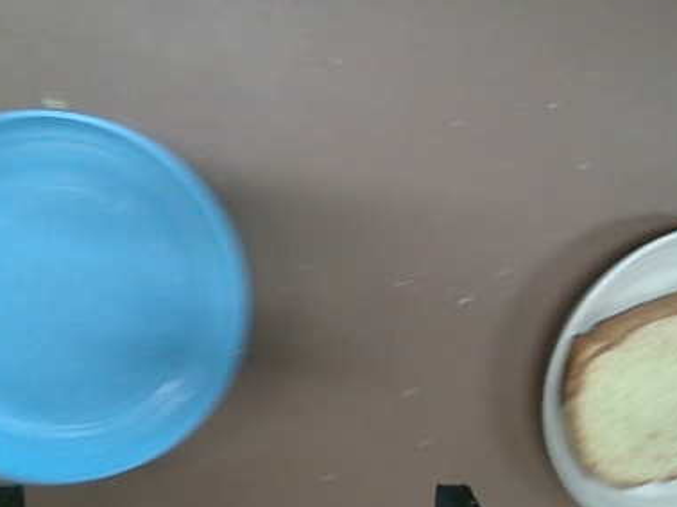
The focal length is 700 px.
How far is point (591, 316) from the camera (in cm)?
40.2
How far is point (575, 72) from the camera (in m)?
0.38
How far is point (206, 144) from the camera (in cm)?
36.9
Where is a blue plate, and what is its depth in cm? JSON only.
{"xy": [45, 292], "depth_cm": 37.0}
